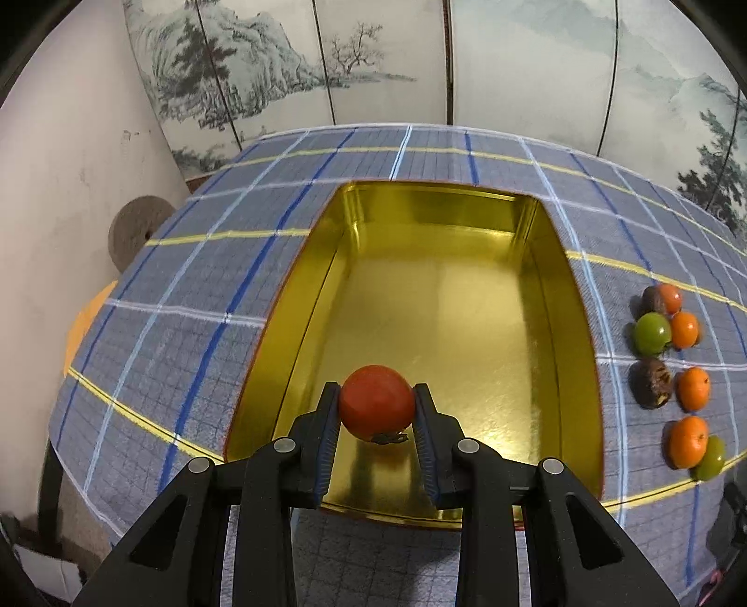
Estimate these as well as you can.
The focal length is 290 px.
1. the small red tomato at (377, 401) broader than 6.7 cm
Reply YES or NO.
NO.
